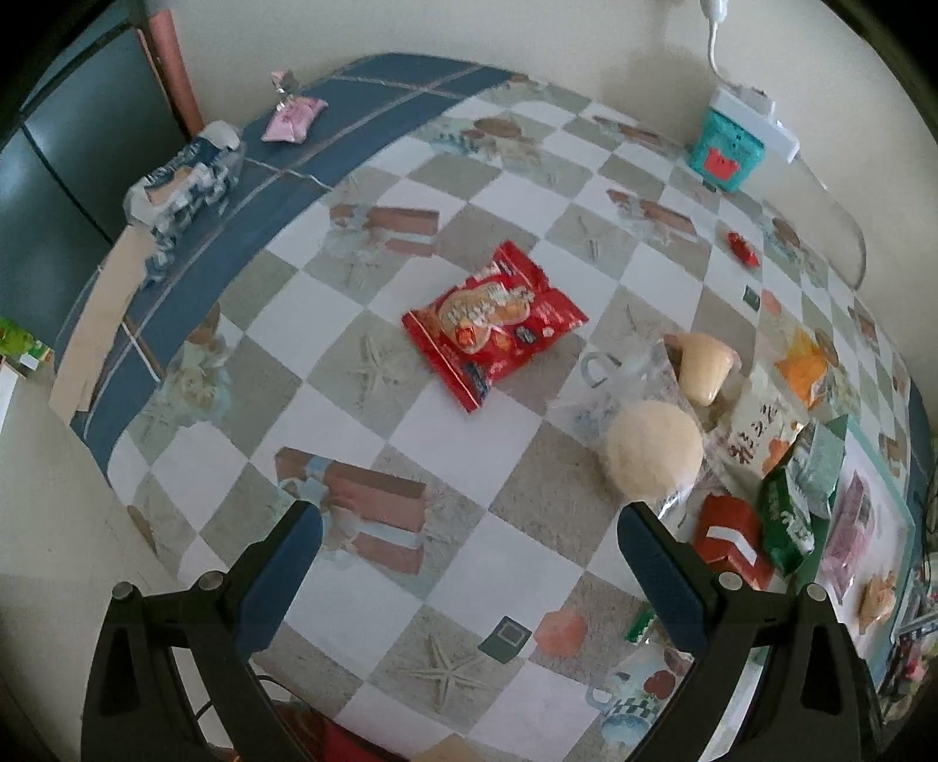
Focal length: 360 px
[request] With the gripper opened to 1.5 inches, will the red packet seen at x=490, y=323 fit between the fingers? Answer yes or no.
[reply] no
